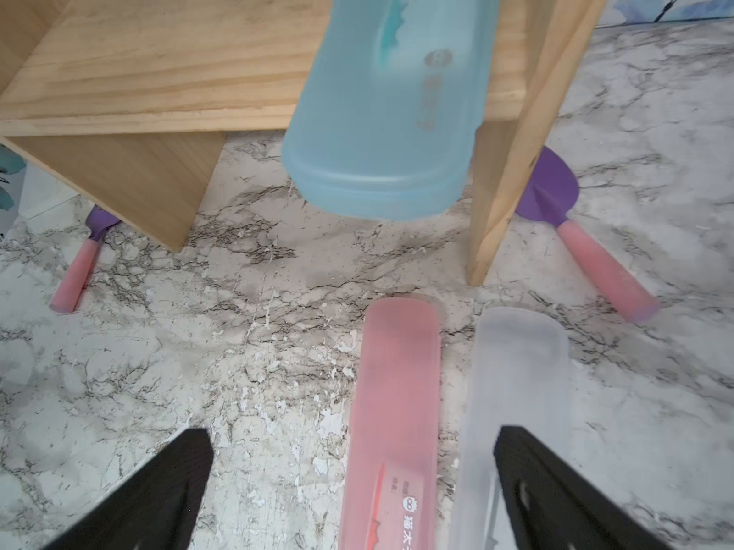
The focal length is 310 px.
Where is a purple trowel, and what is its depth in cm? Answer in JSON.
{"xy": [551, 193], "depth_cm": 33.2}
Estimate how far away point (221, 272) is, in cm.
39.8
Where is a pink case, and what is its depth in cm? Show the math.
Pixel: (389, 503)
Endpoints: (350, 423), (438, 426)
Size in the image = √((438 - 350)² + (426 - 423)²) = 88 px
Actual size ≈ 7.6 cm
Distance = focal length · actual size / size in the image = 310 · 7.6 / 88 = 26.8 cm
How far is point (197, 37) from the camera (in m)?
0.209
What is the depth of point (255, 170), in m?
0.453
